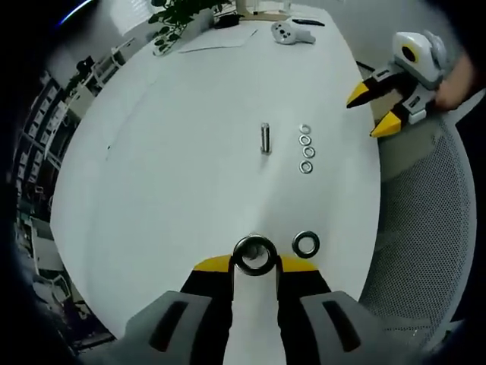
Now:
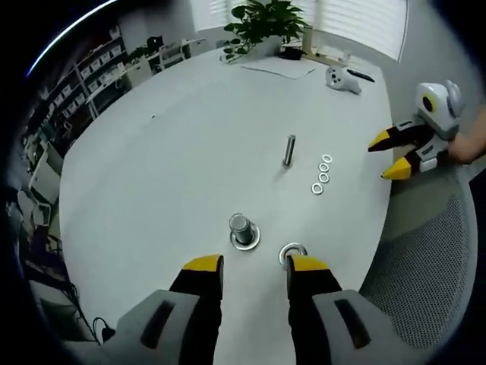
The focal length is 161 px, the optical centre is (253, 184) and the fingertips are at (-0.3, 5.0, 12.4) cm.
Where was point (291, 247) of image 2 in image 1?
[301, 235]
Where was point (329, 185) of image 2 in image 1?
[317, 158]
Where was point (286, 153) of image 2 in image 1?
[263, 142]
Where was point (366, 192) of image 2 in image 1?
[355, 153]
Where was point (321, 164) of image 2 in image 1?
[301, 137]
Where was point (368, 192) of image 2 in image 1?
[357, 153]
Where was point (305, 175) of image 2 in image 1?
[289, 155]
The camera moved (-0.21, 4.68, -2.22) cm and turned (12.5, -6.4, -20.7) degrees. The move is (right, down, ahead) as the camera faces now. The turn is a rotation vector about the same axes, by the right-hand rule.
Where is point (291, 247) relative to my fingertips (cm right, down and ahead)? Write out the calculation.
Same point in image 1: (301, 235)
Lens distortion: small
Without the rotation = (301, 235) rotated by (-12.5, 6.4, 20.7) degrees = (296, 299)
Parallax in y = 299 − 247 = 52 px
Pixels from centre = 299 − 184 = 115 px
Depth = (focal length × move down − pixels from centre × move ahead) / parallax = (161 × 4.68 − 115 × (-2.22)) / 52 = (753.48 − (-255.3)) / 52 = 1008.78 / 52 = 19.4 cm
Right of the camera ≈ 4.9 cm
Down from the camera ≈ 8.1 cm
Offset = (right, down, depth) − fingertips = (4.9, 8.1, 19.4) − (-0.3, 5.0, 12.4) = (5.2, 3.1, 7.0) cm
Between the fingers? no
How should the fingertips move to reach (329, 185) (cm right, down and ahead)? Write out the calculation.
Same point in image 1: (317, 158)
Lens distortion: small
Without the rotation = (317, 158) rotated by (-12.5, 6.4, 20.7) degrees = (338, 221)
Parallax in y = 221 − 185 = 36 px
Pixels from centre = 221 − 184 = 37 px
Depth = (focal length × move down − pixels from centre × move ahead) / parallax = (161 × 4.68 − 37 × (-2.22)) / 36 = (753.48 − (-82.14)) / 36 = 835.62 / 36 = 23.2 cm
Right of the camera ≈ 12.0 cm
Down from the camera ≈ 0.0 cm
Offset = (right, down, depth) − fingertips = (12.0, 0.0, 23.2) − (-0.3, 5.0, 12.4) = (12.3, -5.0, 10.8) cm
Between the fingers? no
